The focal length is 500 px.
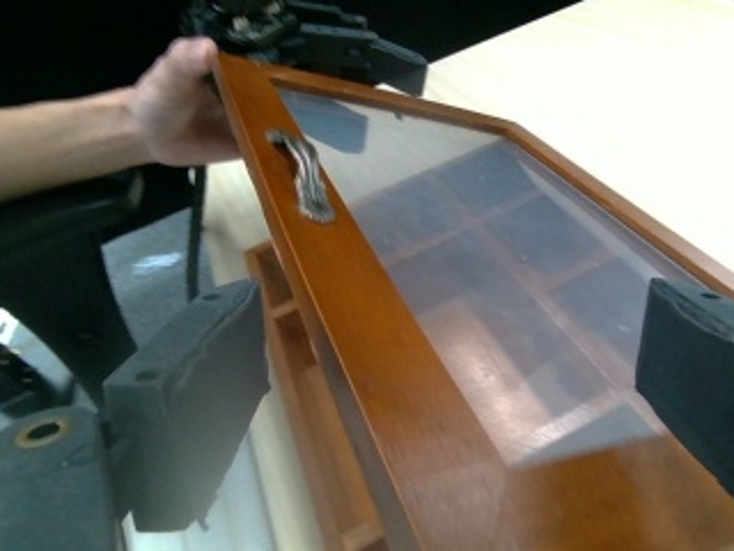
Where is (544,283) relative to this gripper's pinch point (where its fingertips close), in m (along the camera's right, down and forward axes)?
(0.055, -0.003, 0.088)

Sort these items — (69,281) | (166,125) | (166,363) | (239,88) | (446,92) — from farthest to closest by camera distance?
(446,92) > (69,281) > (166,125) > (239,88) > (166,363)

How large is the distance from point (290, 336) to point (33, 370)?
4.694 ft

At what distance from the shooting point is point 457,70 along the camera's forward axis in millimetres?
555

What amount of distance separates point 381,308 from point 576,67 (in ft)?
1.548

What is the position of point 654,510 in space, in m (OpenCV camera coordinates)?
(0.057, 0.046, 0.093)

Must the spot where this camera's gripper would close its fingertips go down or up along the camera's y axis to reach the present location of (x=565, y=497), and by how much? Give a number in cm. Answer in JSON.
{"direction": "down", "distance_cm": 3.5}

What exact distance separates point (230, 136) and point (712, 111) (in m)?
0.382

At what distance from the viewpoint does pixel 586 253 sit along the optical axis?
9.11 inches

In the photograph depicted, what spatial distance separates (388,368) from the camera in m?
0.100

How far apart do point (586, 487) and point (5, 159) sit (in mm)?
446

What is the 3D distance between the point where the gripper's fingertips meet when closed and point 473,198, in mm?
146

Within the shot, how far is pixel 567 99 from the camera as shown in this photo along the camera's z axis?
0.447 m

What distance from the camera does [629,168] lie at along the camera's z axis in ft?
1.169

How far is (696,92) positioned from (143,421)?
48.7 cm

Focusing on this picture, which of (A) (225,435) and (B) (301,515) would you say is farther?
(B) (301,515)

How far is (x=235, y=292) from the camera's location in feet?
0.308

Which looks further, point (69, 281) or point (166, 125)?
point (69, 281)

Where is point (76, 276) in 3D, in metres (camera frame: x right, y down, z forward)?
(-0.249, 0.001, 0.450)

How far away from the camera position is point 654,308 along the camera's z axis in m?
0.089

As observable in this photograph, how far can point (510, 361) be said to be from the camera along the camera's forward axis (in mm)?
147

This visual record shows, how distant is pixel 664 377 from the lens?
0.286 feet

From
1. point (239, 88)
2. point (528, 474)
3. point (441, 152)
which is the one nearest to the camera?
point (528, 474)

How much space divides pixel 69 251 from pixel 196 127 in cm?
16.3

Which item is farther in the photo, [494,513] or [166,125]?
[166,125]

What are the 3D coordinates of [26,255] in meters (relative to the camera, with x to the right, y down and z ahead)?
(-0.259, -0.015, 0.401)

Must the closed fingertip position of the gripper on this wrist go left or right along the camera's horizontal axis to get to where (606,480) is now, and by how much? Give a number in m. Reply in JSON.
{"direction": "right", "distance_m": 0.032}
